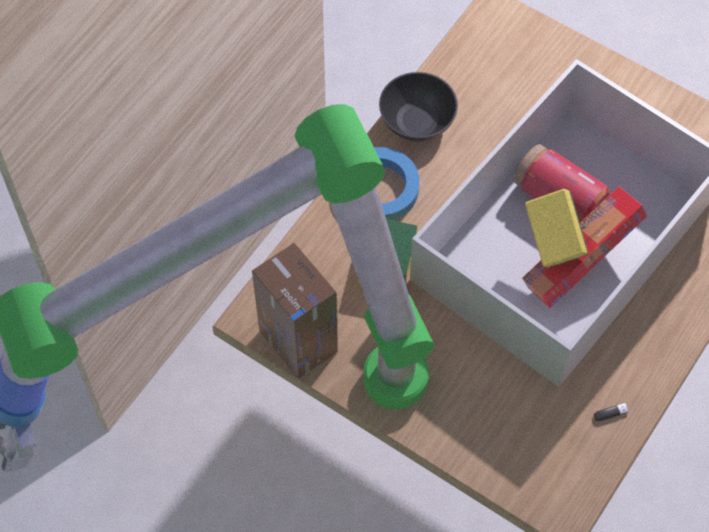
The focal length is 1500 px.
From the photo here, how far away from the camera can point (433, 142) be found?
222.6 cm

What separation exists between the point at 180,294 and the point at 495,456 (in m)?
1.026

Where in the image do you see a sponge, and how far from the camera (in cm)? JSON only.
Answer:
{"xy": [556, 228], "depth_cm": 203.6}

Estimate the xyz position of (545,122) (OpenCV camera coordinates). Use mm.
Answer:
(279, -210, 2193)

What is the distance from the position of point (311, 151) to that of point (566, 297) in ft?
2.443

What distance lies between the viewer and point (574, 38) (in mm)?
2315

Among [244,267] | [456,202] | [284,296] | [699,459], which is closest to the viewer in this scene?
[284,296]

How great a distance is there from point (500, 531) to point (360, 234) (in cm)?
136.5

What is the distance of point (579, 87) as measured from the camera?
2.187m

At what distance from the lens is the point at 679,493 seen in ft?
9.355

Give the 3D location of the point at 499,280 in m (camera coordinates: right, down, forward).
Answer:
(0.205, 0.020, 2.115)

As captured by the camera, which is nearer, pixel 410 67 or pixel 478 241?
pixel 478 241

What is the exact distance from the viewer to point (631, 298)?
2.103 metres

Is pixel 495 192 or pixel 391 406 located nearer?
pixel 391 406

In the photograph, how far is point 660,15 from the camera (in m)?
3.379

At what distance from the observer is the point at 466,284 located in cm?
200.2

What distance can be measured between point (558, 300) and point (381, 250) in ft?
1.669

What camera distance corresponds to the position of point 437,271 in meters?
2.035

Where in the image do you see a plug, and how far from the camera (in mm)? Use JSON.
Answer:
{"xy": [610, 412], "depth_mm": 2015}
